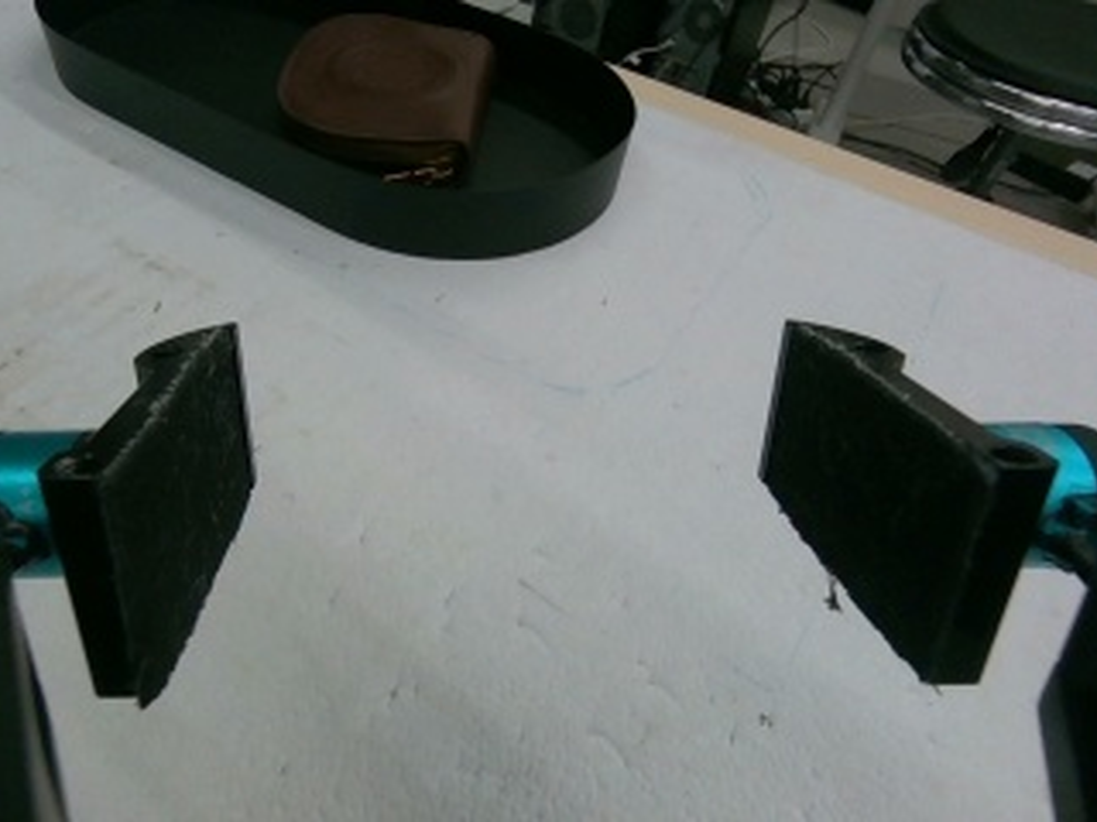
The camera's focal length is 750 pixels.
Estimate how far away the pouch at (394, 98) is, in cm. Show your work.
Real size ≈ 8.6 cm
Edges: (278, 75), (480, 115)
Size in the image = √((480 - 278)² + (115 - 75)²) = 206 px
Depth = focal length × real size / size in the image = 750 × 8.6 / 206 = 31.3 cm
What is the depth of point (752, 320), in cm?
26.1
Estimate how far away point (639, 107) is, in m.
0.372
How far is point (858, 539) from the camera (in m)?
0.091
